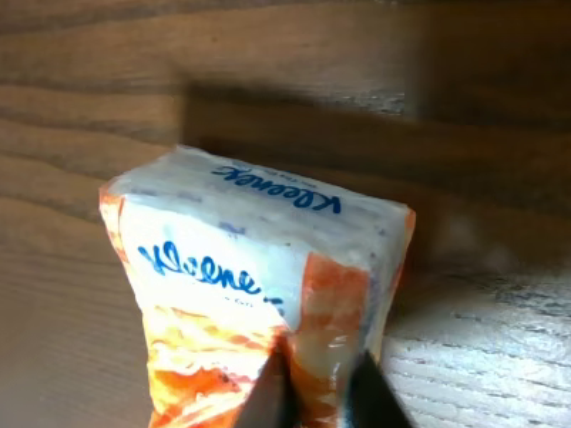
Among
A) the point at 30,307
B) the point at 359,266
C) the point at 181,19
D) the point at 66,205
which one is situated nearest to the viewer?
the point at 359,266

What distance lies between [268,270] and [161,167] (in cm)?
3.4

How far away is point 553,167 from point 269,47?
2.05 inches

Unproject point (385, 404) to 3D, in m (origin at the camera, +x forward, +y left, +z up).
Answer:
(0.070, -0.015, -0.029)

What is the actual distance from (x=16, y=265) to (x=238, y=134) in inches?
4.53

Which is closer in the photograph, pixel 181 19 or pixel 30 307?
pixel 181 19

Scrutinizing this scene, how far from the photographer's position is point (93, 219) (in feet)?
0.434

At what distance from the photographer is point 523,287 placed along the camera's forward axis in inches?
3.18

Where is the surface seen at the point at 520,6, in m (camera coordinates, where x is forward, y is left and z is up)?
(0.063, -0.033, 0.029)

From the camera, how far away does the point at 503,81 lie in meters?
0.068

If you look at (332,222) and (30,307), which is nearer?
(332,222)

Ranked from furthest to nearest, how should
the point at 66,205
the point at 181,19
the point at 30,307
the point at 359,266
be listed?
the point at 30,307, the point at 66,205, the point at 181,19, the point at 359,266

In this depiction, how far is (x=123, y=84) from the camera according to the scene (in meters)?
0.105

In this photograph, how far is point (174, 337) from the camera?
9.7 centimetres

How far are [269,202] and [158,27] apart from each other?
0.044 meters

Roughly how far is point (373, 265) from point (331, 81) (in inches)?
1.32

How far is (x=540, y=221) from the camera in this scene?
0.074 metres

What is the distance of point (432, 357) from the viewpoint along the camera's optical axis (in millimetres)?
97

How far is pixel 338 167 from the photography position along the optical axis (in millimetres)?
88

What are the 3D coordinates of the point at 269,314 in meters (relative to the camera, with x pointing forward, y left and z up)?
(0.079, 0.003, -0.017)

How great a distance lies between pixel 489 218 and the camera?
78 millimetres

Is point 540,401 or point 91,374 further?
point 91,374
